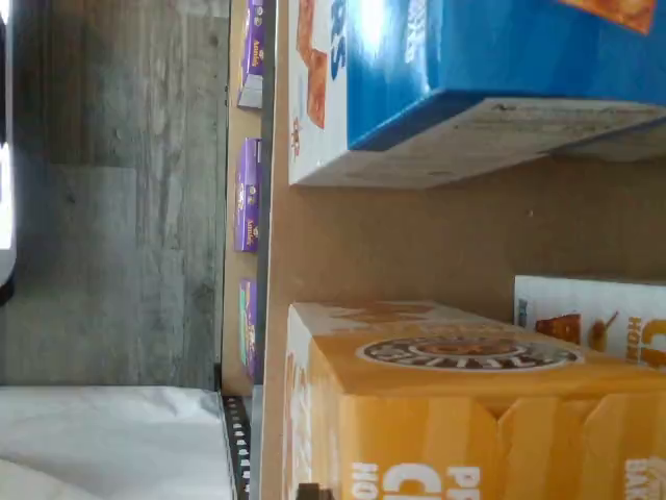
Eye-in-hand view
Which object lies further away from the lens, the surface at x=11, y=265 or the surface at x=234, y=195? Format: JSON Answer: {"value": "surface at x=234, y=195"}
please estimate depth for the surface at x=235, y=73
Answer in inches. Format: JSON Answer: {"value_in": 37.1}
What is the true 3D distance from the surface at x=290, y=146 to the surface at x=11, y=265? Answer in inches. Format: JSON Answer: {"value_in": 22.1}
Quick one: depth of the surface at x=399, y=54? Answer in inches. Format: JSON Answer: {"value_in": 5.6}
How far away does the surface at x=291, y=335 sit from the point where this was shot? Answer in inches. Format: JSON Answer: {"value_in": 11.6}
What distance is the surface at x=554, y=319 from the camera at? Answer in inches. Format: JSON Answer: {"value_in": 12.1}
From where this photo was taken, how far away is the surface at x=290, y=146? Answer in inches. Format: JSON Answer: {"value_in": 12.4}
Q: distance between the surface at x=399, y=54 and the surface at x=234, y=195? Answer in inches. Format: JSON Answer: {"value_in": 32.6}
